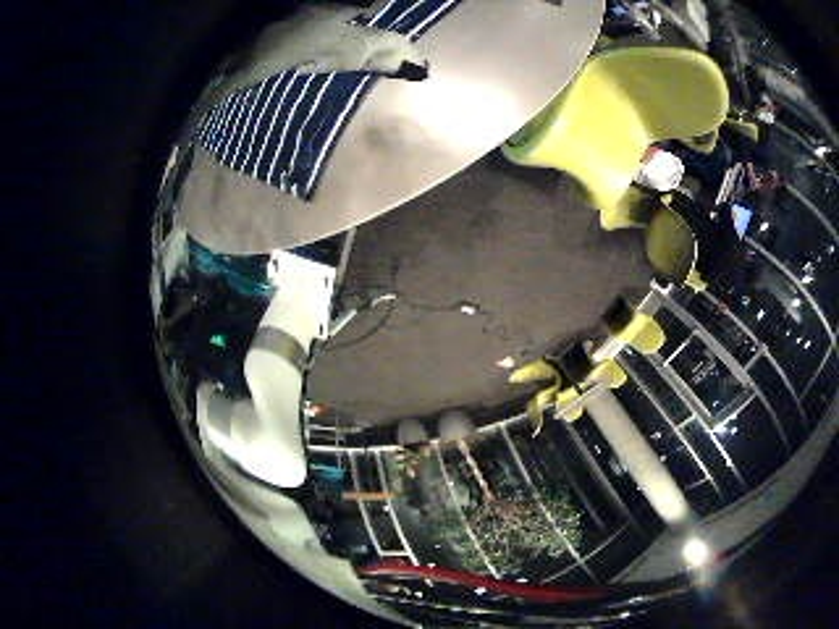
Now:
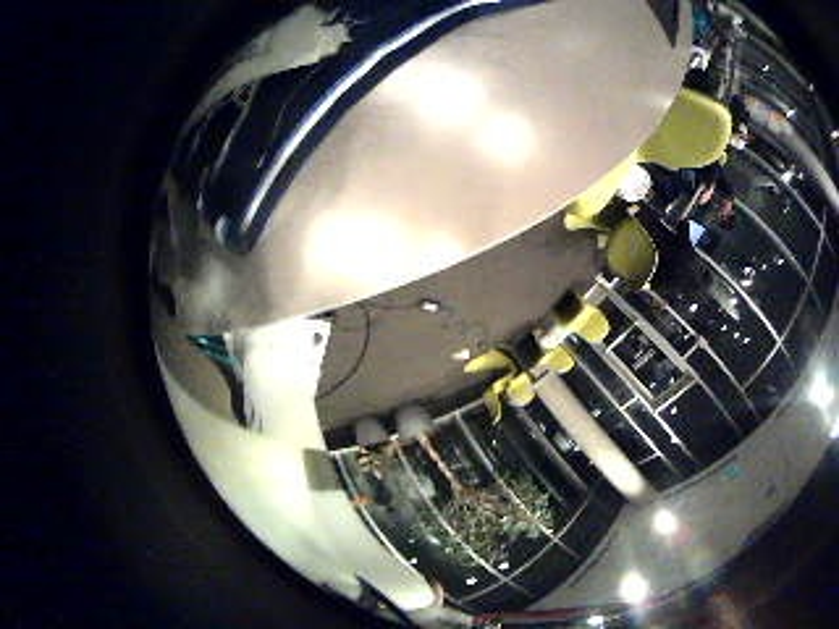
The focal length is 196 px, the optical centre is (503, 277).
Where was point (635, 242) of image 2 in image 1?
[672, 232]
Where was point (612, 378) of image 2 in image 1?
[671, 398]
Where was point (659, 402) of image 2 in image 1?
[717, 420]
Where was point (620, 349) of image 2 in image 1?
[677, 363]
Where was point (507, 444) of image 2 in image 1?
[553, 462]
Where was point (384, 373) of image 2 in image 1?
[427, 374]
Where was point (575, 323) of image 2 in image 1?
[627, 333]
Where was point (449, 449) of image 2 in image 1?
[495, 464]
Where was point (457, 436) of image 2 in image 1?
[503, 450]
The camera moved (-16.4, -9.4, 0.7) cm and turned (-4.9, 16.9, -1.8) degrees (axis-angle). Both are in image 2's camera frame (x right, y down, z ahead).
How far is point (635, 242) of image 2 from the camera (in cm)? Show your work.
Same point in image 1: (672, 232)
Lens distortion: too large to triangulate
Estimated depth ≈ 108.9 cm
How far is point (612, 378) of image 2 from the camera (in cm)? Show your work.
Same point in image 1: (671, 398)
Lens distortion: too large to triangulate
Estimated depth ≈ 644.3 cm
